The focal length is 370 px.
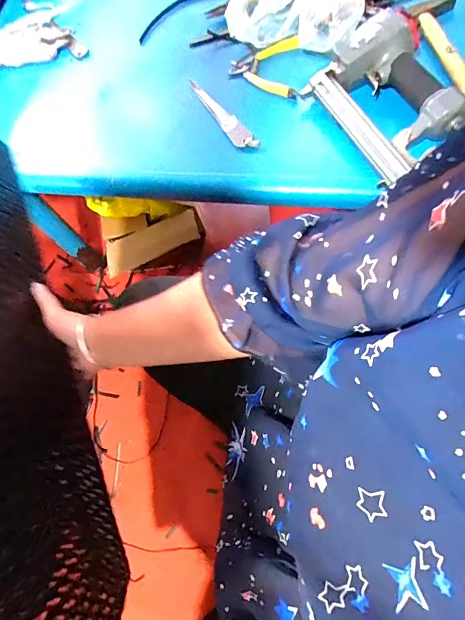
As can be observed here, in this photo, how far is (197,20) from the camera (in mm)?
683

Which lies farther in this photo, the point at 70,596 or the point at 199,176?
the point at 199,176

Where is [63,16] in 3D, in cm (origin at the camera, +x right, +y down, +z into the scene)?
(-35.8, -62.0, 78.7)

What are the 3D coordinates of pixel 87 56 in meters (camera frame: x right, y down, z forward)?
(-0.280, -0.488, 0.718)

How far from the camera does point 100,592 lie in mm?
467

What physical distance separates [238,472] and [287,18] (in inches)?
28.13

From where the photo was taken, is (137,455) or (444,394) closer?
(444,394)

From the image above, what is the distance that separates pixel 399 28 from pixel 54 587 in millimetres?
778

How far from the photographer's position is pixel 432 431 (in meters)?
0.17

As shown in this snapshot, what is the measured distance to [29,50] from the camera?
73.6cm

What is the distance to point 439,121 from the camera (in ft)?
1.49

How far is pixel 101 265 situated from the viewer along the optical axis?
1.14 meters

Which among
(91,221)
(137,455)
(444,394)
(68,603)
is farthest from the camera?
(91,221)

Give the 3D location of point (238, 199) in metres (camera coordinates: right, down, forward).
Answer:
(0.009, -0.166, 0.557)

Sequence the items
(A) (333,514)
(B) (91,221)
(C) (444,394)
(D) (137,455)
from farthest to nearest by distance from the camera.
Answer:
(B) (91,221) > (D) (137,455) > (A) (333,514) > (C) (444,394)

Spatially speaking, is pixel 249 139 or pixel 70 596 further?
pixel 249 139

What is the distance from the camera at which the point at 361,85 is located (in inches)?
21.69

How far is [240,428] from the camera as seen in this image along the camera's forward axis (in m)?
0.38

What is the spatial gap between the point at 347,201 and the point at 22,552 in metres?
0.54

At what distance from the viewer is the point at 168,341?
0.39 metres

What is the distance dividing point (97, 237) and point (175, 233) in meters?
0.42

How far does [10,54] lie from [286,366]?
849mm

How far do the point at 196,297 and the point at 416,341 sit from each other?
8.72 inches
